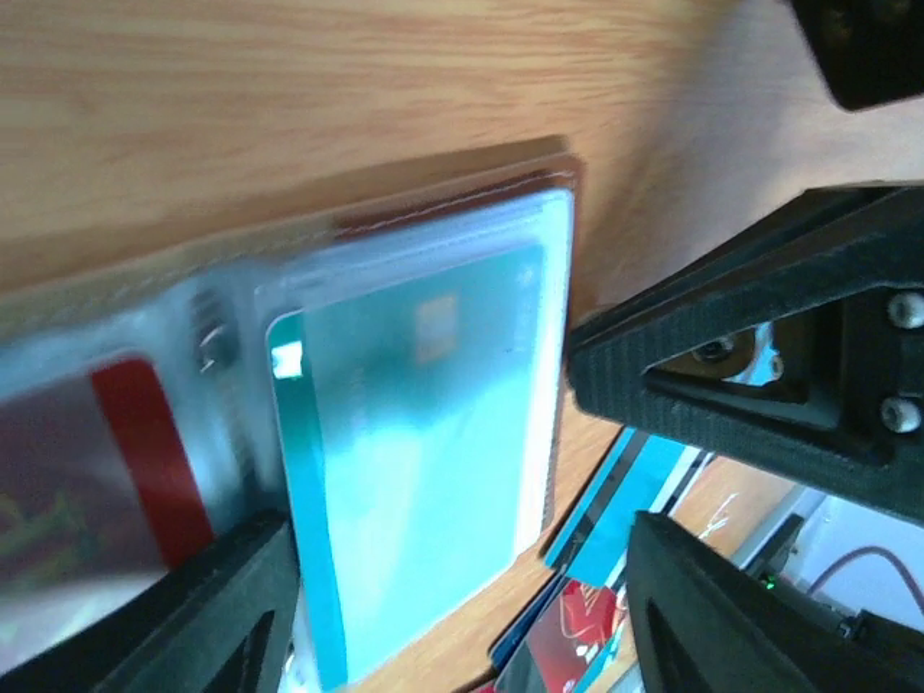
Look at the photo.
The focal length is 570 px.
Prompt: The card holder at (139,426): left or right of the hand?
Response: Left

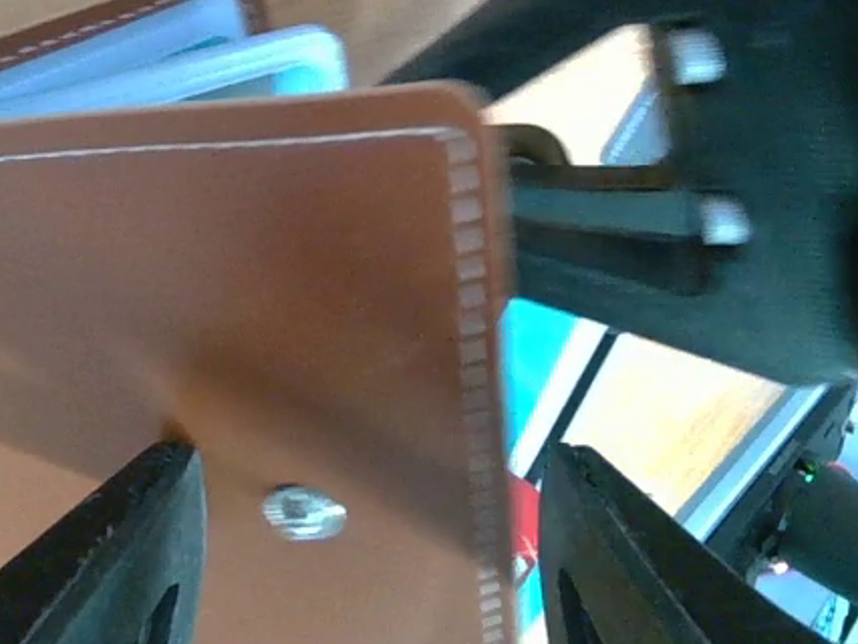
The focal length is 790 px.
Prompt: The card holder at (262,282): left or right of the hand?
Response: Left

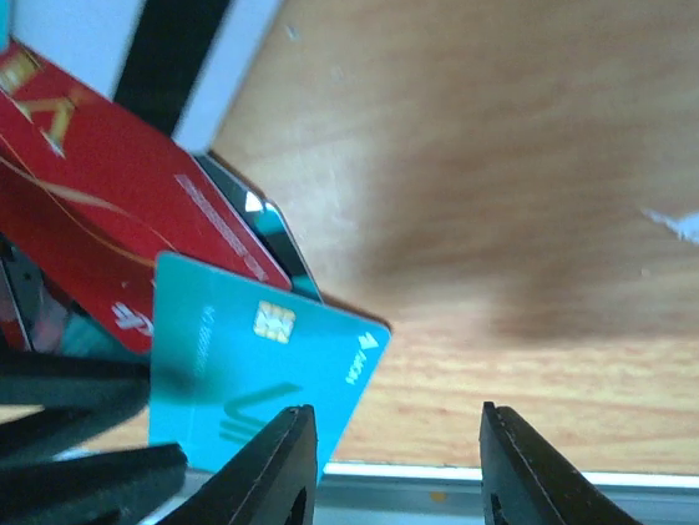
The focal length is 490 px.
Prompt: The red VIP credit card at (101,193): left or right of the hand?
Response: Left

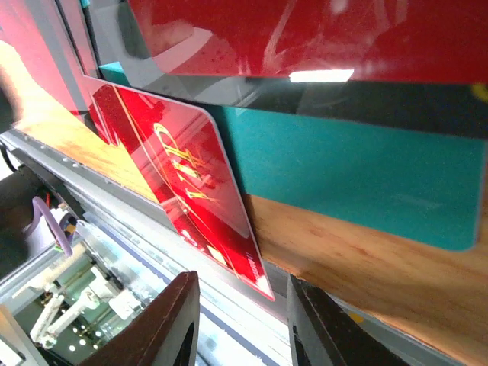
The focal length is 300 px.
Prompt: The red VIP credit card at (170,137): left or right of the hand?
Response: Left

